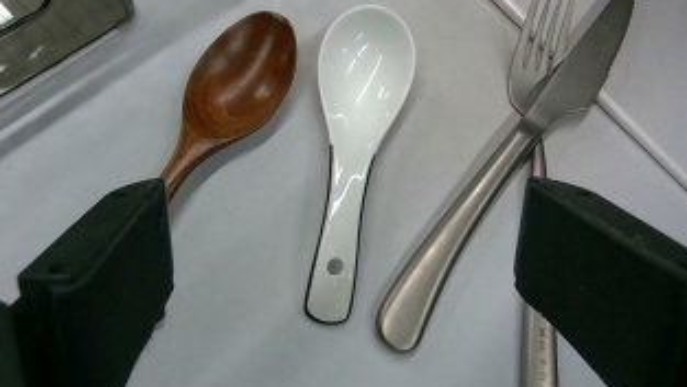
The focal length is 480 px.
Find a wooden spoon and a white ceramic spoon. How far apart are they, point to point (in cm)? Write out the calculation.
Wooden spoon: pixel (240, 78), depth ≈ 20.1 cm
White ceramic spoon: pixel (367, 47), depth ≈ 21.0 cm
Difference in the image plane ≈ 5.7 cm
Depth difference = 21.0 − 20.1 = 0.9 cm
Total distance = √(difference in the image plane² + depth difference²) = √(5.7² + 0.9²) = 5.8 cm
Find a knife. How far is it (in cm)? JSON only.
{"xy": [567, 89], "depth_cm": 21.7}
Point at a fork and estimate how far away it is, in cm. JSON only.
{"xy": [538, 56], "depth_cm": 23.2}
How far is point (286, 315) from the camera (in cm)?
17.7
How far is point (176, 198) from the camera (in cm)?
19.3
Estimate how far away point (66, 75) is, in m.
0.21
